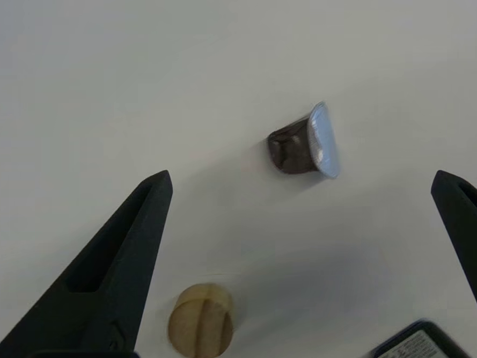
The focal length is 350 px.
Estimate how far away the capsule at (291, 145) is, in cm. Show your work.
Real size ≈ 3.3 cm
Opposite edges: (267, 150), (334, 138)
Size in the image = √((334 - 267)² + (150 - 138)²) = 68 px
Distance = focal length × real size / size in the image = 350 × 3.3 / 68 = 17.0 cm
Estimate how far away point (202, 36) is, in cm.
17.0
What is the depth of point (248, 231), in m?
0.182
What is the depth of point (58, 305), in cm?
6.8
